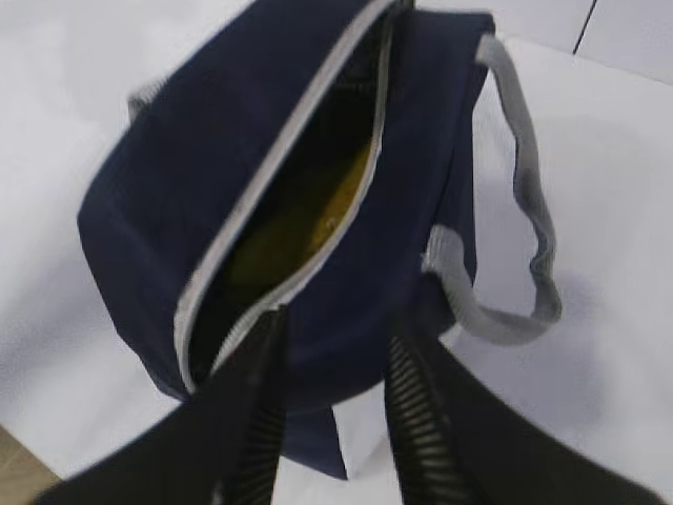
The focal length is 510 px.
The distance from the camera to the lunch bag seen at x=158, y=179 is 0.201 metres.
The distance from the camera to the point at x=487, y=229 is 0.419 metres.
The distance from the camera to the point at x=611, y=101 is 0.503 metres.
The distance from the camera to the point at x=21, y=140 is 0.495 metres.
The distance from the camera to the point at x=405, y=108 is 0.228 metres.
The distance from the camera to the point at x=287, y=467 is 0.317 metres.
